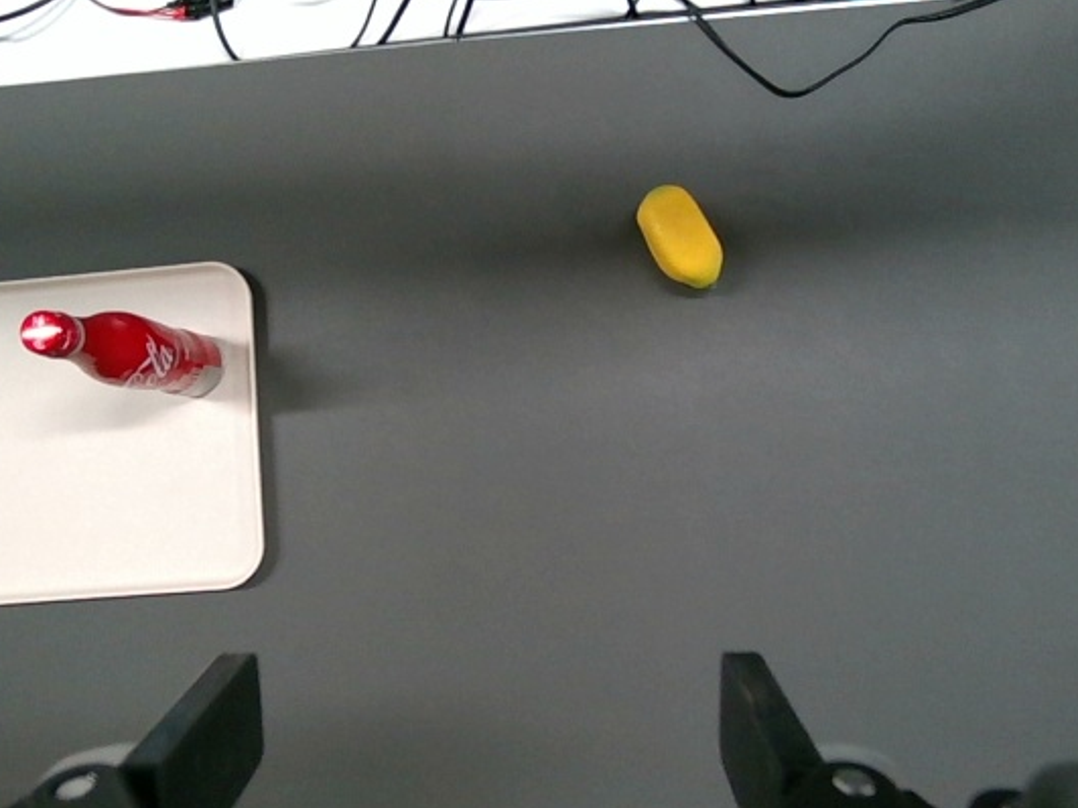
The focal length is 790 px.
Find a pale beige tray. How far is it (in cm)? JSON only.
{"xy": [31, 480], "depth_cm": 64.7}
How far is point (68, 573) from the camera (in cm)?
63.9
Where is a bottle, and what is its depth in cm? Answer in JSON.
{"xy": [118, 348], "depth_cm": 51.2}
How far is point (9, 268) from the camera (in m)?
0.66
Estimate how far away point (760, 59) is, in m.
0.65
